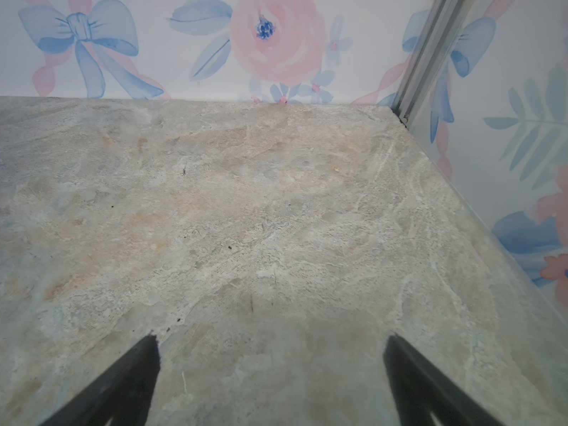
Q: Is the point at 198,235 less than 10 centimetres out from the lens? Answer yes or no.
A: No
Q: Compare the point at 320,378 with the point at 247,137: which one is closer to the camera? Tell me briefly.
A: It's the point at 320,378.
Q: Between the point at 167,162 and the point at 111,240, which is at greater depth? Tell me briefly.
A: It would be the point at 167,162.
Q: What depth does the camera see the point at 490,238 at? Use cm. Tell me briefly.
A: 23.5 centimetres, roughly.
